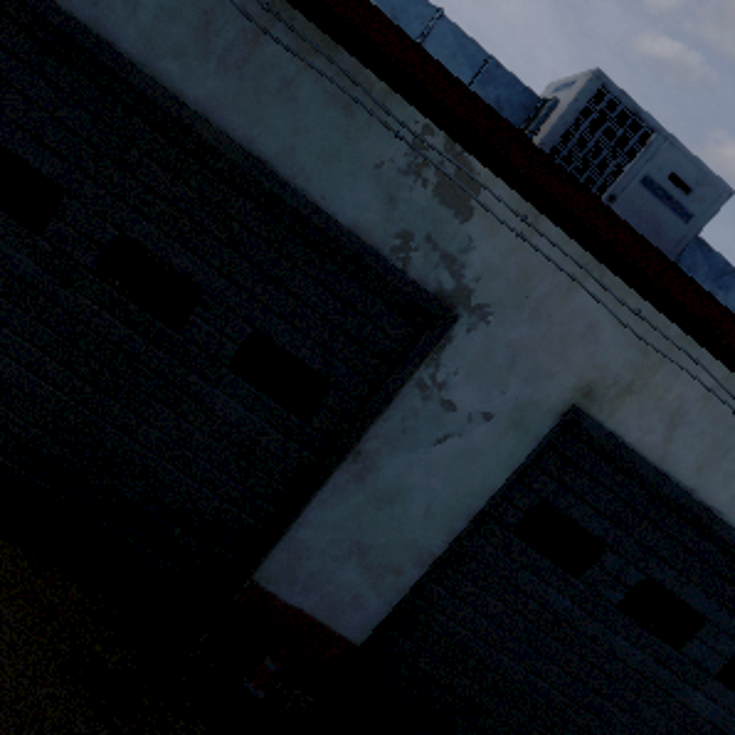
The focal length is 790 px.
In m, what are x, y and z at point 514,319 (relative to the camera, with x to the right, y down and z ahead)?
(0.94, -0.28, 5.43)

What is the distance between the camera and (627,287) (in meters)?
5.47

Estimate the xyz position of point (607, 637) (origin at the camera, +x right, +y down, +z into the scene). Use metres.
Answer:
(1.87, 2.16, 6.27)

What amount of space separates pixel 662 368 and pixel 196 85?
11.6ft

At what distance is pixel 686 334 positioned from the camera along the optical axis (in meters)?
5.58

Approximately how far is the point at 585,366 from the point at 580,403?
0.26 m

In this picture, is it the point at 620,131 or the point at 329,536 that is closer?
the point at 329,536

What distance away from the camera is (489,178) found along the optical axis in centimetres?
520

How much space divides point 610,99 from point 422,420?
269 centimetres

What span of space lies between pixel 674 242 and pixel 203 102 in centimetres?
368

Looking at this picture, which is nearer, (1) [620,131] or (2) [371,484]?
(2) [371,484]

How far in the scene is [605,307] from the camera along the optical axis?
546 cm

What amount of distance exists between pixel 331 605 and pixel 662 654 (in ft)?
8.89

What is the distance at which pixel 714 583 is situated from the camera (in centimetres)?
626

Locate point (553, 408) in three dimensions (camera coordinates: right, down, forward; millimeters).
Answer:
(1248, 317, 5601)

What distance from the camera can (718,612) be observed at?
633 centimetres

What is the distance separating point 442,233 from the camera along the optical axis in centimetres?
524

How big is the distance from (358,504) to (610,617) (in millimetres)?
2271

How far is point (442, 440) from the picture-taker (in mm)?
5557

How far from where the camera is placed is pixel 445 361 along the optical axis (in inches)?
214
